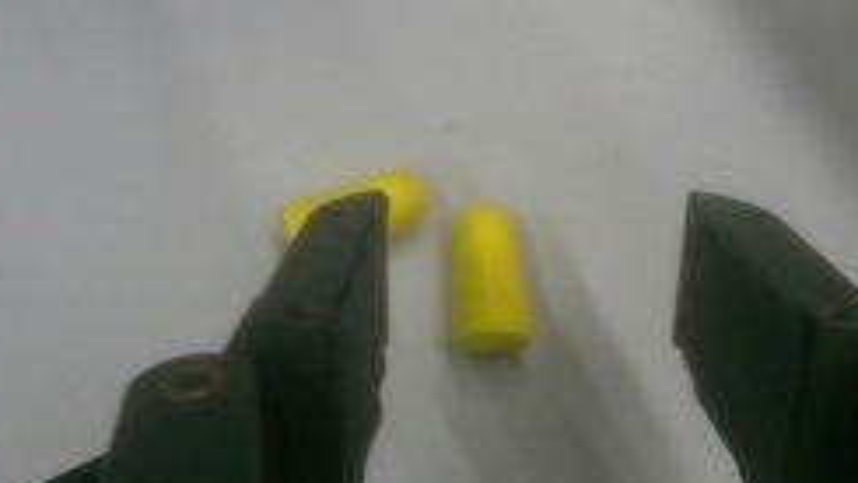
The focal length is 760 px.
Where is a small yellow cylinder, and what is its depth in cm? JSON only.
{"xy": [495, 323], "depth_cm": 11.6}
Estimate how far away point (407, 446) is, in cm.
12.1
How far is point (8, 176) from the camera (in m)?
0.14
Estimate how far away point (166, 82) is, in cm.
14.5
